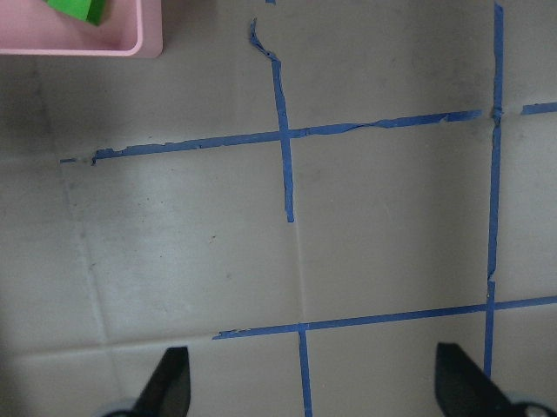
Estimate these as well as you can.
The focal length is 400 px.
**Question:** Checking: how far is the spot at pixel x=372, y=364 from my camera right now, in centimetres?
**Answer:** The spot at pixel x=372, y=364 sits about 52.3 cm away.

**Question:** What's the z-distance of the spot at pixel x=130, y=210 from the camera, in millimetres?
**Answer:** It's about 463 mm away.

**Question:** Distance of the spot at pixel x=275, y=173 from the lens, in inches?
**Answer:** The depth is 18.0 in.

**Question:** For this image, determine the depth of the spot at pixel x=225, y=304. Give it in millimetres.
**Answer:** It's 496 mm away.

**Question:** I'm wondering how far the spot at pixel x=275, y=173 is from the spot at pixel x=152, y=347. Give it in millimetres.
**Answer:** Looks like 272 mm.

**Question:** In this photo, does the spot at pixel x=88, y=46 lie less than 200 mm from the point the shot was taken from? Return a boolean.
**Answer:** False

